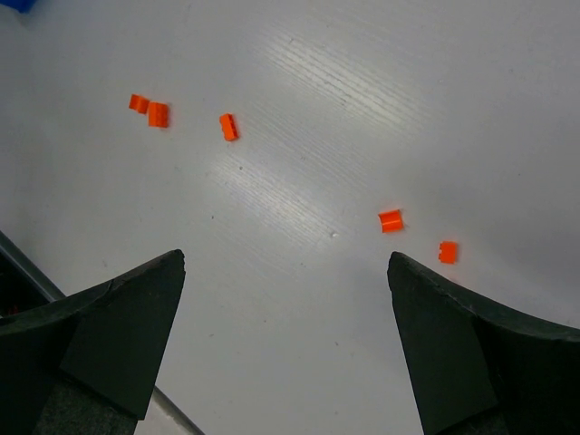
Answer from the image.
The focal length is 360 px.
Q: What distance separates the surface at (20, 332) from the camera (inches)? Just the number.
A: 2.6
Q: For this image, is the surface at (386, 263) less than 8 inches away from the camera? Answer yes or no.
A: no
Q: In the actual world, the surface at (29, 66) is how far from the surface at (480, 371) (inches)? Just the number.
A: 22.2
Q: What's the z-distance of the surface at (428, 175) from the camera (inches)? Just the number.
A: 10.8
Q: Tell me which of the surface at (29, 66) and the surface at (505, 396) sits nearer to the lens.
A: surface at (505, 396)
